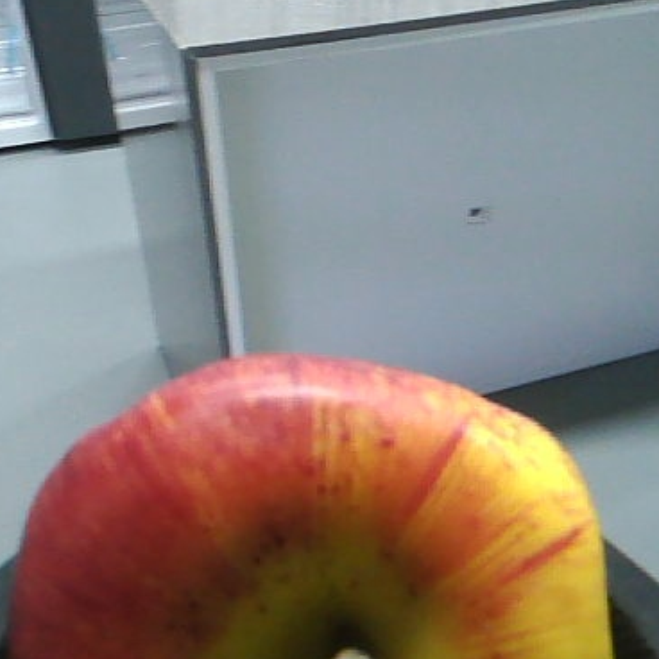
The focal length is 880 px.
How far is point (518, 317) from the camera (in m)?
1.876
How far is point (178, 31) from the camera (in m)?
1.080
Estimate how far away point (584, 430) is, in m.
1.854
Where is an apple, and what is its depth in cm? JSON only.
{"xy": [308, 584], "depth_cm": 9.3}
